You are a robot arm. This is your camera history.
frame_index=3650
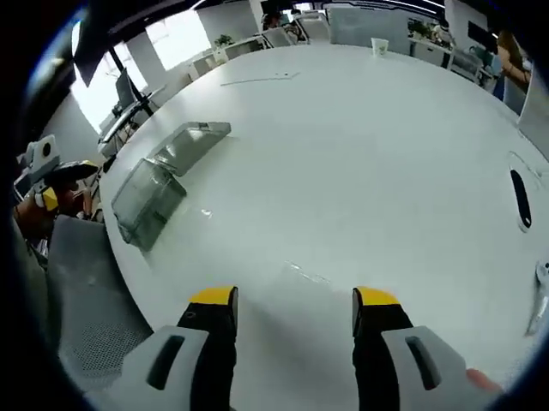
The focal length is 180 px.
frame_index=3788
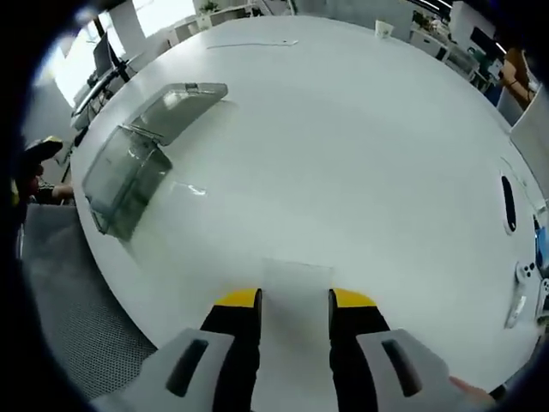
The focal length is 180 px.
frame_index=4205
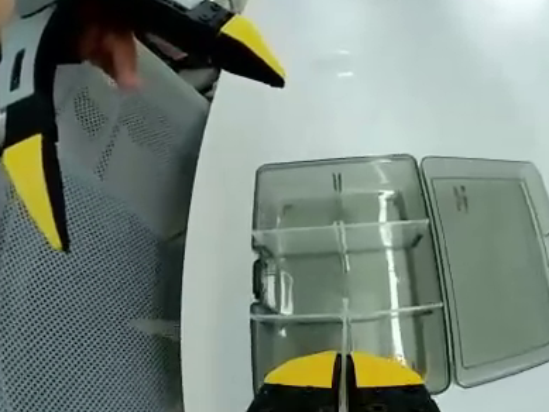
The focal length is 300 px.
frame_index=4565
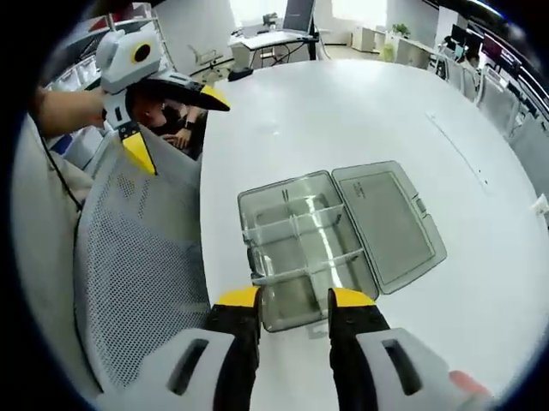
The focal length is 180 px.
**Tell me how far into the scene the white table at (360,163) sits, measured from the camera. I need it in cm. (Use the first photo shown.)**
19.6cm

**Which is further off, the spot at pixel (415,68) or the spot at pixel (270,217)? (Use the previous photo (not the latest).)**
the spot at pixel (415,68)

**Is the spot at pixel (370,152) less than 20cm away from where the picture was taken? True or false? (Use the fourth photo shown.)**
false

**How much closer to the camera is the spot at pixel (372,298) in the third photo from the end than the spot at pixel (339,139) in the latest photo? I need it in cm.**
18.5cm

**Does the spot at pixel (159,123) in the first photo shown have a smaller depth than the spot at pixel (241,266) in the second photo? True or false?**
false

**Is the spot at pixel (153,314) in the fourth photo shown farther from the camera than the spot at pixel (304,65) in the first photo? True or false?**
false

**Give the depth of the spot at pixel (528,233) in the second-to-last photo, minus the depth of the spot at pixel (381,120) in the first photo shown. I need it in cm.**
-6.0cm

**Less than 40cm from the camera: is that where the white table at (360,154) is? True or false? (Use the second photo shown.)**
true

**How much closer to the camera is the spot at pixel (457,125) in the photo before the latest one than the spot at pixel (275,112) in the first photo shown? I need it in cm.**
4.4cm

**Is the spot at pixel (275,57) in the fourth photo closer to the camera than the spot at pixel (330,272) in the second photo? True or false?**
false

